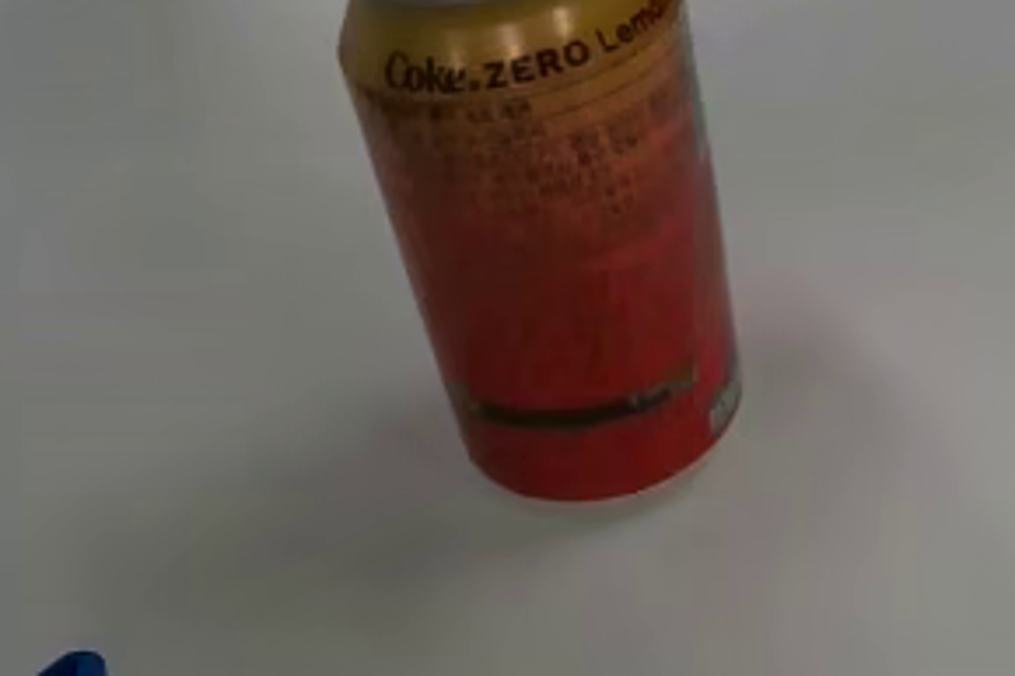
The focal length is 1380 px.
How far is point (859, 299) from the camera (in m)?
0.343
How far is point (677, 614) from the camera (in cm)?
27.0
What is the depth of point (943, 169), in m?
0.386
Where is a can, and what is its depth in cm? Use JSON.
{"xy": [530, 103], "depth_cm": 23.5}
